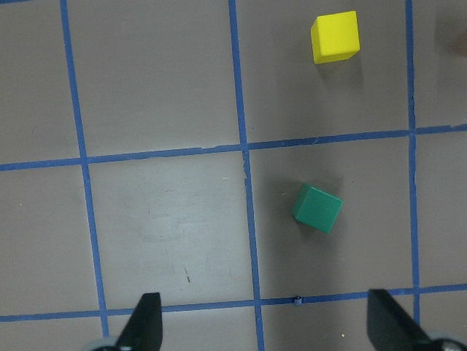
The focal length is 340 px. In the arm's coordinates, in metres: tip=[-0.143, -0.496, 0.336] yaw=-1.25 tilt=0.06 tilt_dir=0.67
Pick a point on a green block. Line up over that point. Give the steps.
Green block: pixel (317, 208)
Where the gripper would land: (250, 201)
Gap right in the image ≈ 0.087 m
Gap up in the image ≈ -0.004 m
Image right, in the arm's axes = (cos(yaw), sin(yaw)) = (cos(-1.25), sin(-1.25)) = (0.315, -0.949)
Image up, in the arm's axes = (-sin(yaw), cos(yaw)) = (0.949, 0.315)
Move = gap right * image right + gap up * image up = 0.087 * (0.315, -0.949) + (-0.004) * (0.949, 0.315) = (0.024, -0.084) m
New position = tip + move = (-0.143, -0.496) + (0.024, -0.084) = (-0.119, -0.580) m
Length of the move = sqrt(0.024^2 + (-0.084)^2) = 0.087 m
Lined up before the move (within 0.02 m)? 0.087 >= 0.02, so no
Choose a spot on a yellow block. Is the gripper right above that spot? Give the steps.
Yellow block: pixel (334, 32)
Where the gripper would land: (250, 201)
Gap right in the image ≈ 0.109 m
Gap up in the image ≈ 0.221 m
Image right, in the arm's axes = (cos(yaw), sin(yaw)) = (cos(-1.25), sin(-1.25)) = (0.315, -0.949)
Image up, in the arm's axes = (-sin(yaw), cos(yaw)) = (0.949, 0.315)
Move = gap right * image right + gap up * image up = 0.109 * (0.315, -0.949) + 0.221 * (0.949, 0.315) = (0.244, -0.034) m
New position = tip + move = (-0.143, -0.496) + (0.244, -0.034) = (0.101, -0.530) m
Length of the move = sqrt(0.244^2 + (-0.034)^2) = 0.246 m
Lined up (within 0.02 m)? 0.246 >= 0.02, so no
